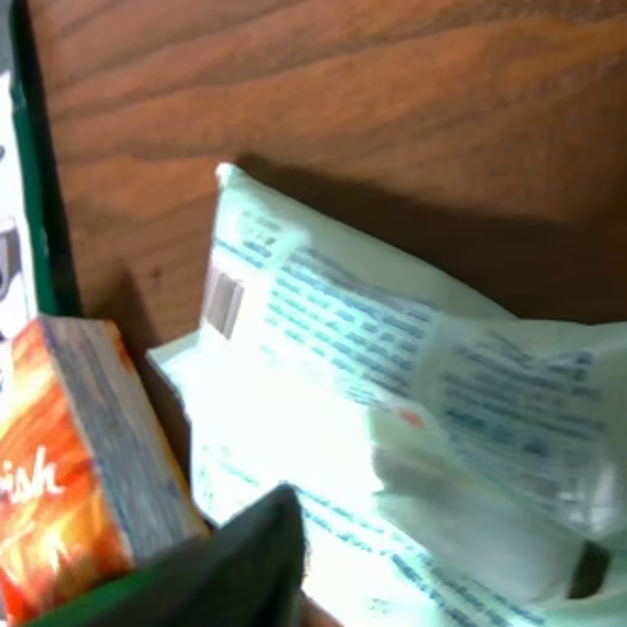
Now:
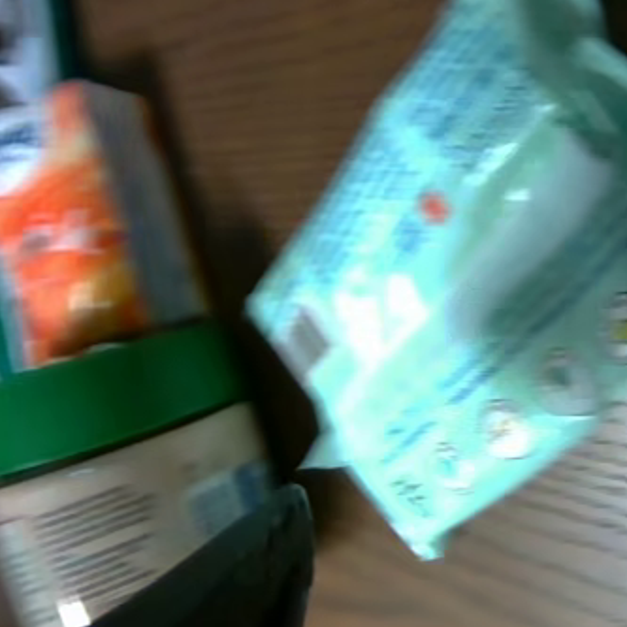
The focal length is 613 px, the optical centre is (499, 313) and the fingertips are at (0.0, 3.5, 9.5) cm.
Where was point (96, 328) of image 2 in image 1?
[72, 578]
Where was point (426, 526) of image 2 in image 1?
out of view
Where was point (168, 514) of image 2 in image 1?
out of view
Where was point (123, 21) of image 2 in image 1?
[105, 252]
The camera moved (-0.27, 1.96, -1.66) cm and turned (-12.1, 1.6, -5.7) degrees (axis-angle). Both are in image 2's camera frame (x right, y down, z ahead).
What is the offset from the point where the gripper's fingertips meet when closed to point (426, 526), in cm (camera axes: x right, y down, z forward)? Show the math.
Same point in image 1: out of view, so can't triangulate
Depth ~ 13.7 cm
Right of the camera = (x - centre x) * depth / focal length = (426 - 499) * 13.7 / 613 = -1.6 cm
Down from the camera = (y - centre y) * depth / focal length = (526 - 313) * 13.7 / 613 = 4.8 cm
Offset = (right, down, depth) - fingertips = (-1.6, 4.8, 13.7) - (0.0, 3.5, 9.5) = (-1.6, 1.3, 4.2) cm
Would closing now pinch that exact spot? no
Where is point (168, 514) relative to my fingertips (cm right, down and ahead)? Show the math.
Same point in image 1: out of view, so can't triangulate
Depth ~ 14.8 cm
Right of the camera = (x - centre x) * depth / focal length = (168 - 499) * 14.8 / 613 = -8.0 cm
Down from the camera = (y - centre y) * depth / focal length = (514 - 313) * 14.8 / 613 = 4.9 cm
Offset = (right, down, depth) - fingertips = (-8.0, 4.9, 14.8) - (0.0, 3.5, 9.5) = (-8.0, 1.4, 5.3) cm
Would closing now pinch that exact spot? no
